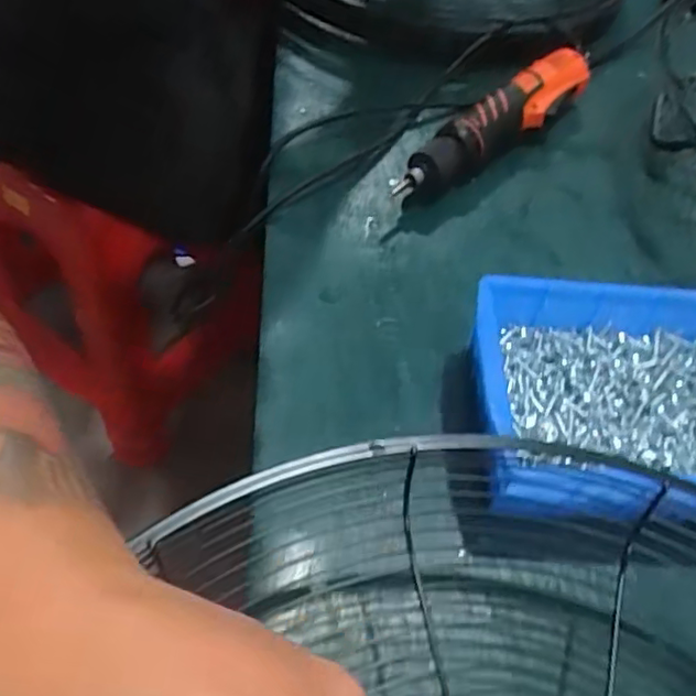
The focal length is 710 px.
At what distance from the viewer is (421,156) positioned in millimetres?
544

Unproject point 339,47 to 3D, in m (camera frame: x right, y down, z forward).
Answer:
(-0.008, -0.296, 0.696)

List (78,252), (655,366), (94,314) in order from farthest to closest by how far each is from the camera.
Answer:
(94,314), (78,252), (655,366)

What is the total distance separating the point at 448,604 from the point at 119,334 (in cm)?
88.0

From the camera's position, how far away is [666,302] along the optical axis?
443 millimetres

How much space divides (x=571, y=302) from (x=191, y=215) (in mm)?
506

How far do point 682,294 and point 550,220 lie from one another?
0.485 ft

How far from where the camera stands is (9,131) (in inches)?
31.72

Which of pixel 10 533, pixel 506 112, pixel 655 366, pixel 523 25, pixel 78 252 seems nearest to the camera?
pixel 10 533

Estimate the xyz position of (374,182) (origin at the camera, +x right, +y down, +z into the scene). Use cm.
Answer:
(2.2, -13.3, 56.7)

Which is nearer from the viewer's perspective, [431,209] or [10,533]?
[10,533]

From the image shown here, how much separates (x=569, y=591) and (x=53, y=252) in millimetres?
866

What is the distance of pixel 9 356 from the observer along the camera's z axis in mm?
266

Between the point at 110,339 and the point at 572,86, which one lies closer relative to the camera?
the point at 572,86

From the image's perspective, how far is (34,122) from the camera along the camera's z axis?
0.773 metres

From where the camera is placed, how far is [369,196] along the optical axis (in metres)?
0.547

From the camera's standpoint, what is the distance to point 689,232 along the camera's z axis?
572 millimetres

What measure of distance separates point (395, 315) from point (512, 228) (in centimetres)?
14.2

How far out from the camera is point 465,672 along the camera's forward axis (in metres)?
0.345

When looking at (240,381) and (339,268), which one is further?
(240,381)

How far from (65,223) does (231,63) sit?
0.300 m

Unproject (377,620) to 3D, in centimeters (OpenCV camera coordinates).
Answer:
(1.5, 13.7, 35.4)

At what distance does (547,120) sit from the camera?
624 millimetres
